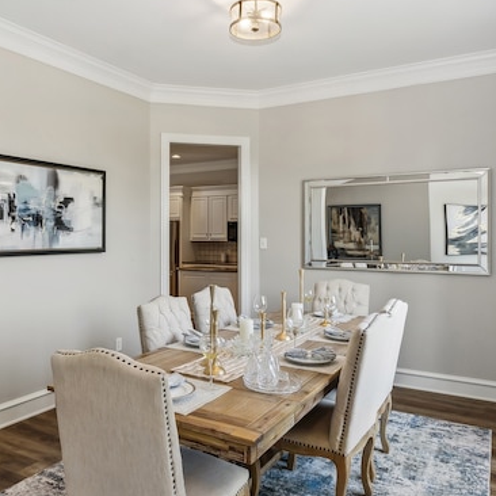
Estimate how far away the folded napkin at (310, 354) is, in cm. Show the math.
Edge pixels: (284, 353), (335, 354)
Physical span ≈ 25.9 cm
Span in the image = √((335 − 284)² + (354 − 353)²) = 51 px
Focal length ≈ 480 px
Depth = focal length × physical span / span in the image = 480 × 25.9 / 51 = 243.8 cm
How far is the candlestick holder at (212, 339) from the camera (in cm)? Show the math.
Edge pixels: (210, 308), (214, 379)
Physical span ≈ 31.5 cm
Span in the image = √((214 − 210)² + (379 − 308)²) = 71 px
Depth = focal length × physical span / span in the image = 480 × 31.5 / 71 = 213.0 cm
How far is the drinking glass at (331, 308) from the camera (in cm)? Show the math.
Edge pixels: (330, 295), (332, 323)
Physical span ≈ 18.7 cm
Span in the image = √((332 − 330)² + (323 − 295)²) = 28 px
Depth = focal length × physical span / span in the image = 480 × 18.7 / 28 = 320.6 cm
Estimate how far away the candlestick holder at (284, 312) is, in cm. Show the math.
Edge pixels: (286, 292), (281, 341)
Physical span ≈ 28.8 cm
Span in the image = √((286 − 281)² + (341 − 292)²) = 49 px
Depth = focal length × physical span / span in the image = 480 × 28.8 / 49 = 282.1 cm
